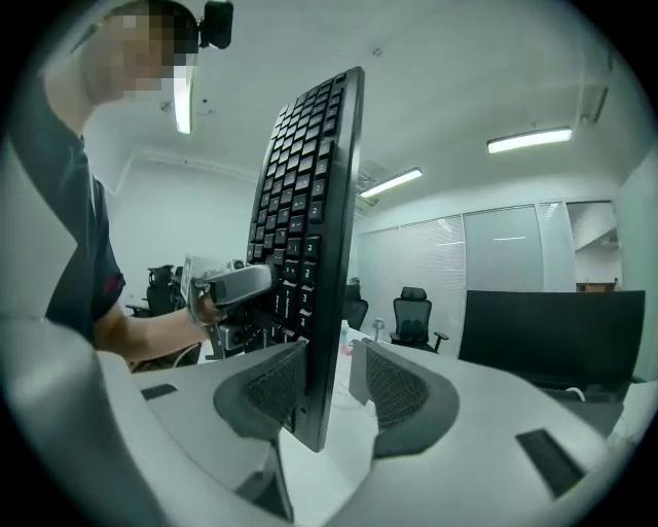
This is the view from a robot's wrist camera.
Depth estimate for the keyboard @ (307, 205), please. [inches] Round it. about 5 in
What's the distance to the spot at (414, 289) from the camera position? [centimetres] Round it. about 190 cm
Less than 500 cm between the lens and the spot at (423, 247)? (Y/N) Y
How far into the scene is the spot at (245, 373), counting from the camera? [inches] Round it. about 2 in
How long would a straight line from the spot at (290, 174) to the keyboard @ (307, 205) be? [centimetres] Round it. about 5 cm
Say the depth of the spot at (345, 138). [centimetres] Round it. about 10 cm
